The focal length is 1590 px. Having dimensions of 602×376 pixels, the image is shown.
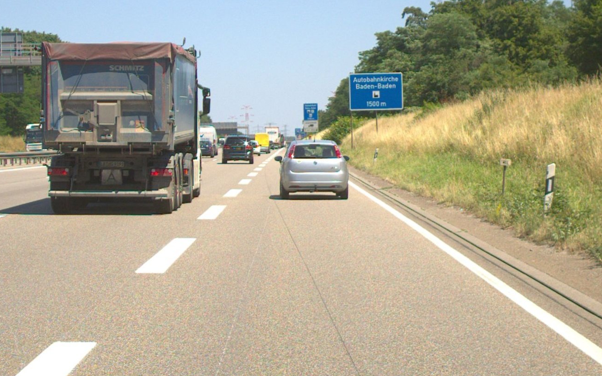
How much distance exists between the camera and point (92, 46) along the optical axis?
29.1 meters

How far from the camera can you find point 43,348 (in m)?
11.3

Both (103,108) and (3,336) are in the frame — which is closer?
(3,336)

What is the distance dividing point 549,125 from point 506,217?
11830 millimetres

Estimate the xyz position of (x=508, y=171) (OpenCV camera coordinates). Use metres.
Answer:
(4.84, -0.39, 37.31)

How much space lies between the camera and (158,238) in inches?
919

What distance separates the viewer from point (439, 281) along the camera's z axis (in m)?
16.9

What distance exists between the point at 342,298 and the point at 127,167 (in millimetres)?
15380

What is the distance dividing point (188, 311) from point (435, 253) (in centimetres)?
742

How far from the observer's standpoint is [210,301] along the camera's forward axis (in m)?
14.7

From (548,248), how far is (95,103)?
10935 millimetres

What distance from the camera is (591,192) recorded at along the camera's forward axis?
88.1ft

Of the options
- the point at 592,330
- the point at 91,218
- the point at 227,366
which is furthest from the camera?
the point at 91,218

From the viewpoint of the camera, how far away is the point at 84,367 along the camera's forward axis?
35.5ft

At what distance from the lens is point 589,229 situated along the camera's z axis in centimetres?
2125

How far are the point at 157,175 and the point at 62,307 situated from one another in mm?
15852

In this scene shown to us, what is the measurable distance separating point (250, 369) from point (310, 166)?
27.3 meters

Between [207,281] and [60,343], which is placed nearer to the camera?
[60,343]

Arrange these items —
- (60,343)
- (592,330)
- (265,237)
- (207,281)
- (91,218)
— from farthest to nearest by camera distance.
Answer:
(91,218) → (265,237) → (207,281) → (592,330) → (60,343)

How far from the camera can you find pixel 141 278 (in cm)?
1696

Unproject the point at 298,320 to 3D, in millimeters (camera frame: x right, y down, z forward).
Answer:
(-24, 1097, 13272)

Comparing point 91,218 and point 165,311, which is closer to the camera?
point 165,311

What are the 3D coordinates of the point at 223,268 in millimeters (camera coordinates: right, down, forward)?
(-900, 920, 18396)
